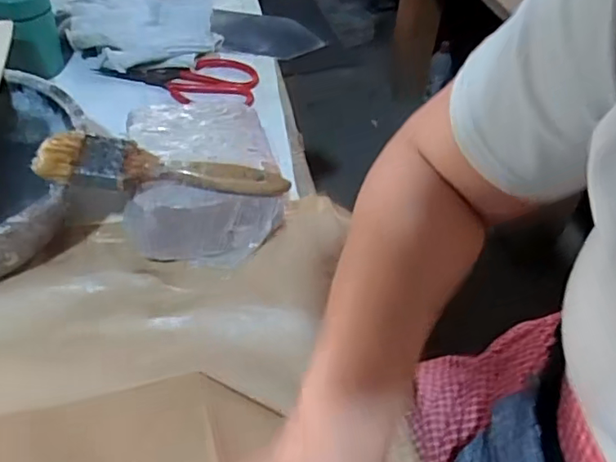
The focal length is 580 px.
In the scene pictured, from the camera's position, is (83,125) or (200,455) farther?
(83,125)

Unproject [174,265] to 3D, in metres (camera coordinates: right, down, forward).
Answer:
(-0.105, 0.027, 0.453)

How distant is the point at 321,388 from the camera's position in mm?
321

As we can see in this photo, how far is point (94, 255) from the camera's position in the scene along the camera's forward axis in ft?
1.503

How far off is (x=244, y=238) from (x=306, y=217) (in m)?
0.060

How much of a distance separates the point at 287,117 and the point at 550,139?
350mm

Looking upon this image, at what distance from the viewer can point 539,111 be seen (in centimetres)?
30.7

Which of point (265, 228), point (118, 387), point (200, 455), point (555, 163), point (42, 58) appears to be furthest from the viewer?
point (42, 58)

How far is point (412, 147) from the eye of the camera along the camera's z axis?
37.5 centimetres

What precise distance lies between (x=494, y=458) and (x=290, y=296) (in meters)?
0.175

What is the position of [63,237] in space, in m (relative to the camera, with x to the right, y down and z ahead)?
(-0.206, 0.006, 0.485)

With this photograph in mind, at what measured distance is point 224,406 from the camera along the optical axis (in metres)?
0.370

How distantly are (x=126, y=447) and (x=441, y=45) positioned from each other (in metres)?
1.551

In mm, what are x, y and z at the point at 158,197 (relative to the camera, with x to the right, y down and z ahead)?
(-111, -25, 426)

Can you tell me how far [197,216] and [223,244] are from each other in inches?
1.36

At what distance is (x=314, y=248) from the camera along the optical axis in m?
0.460

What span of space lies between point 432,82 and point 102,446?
5.079ft

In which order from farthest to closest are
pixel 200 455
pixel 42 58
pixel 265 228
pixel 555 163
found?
pixel 42 58
pixel 265 228
pixel 200 455
pixel 555 163

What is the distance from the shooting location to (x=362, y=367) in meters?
0.322

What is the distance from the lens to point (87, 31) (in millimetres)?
648

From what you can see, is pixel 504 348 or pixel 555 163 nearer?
pixel 555 163

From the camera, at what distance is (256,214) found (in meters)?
0.446
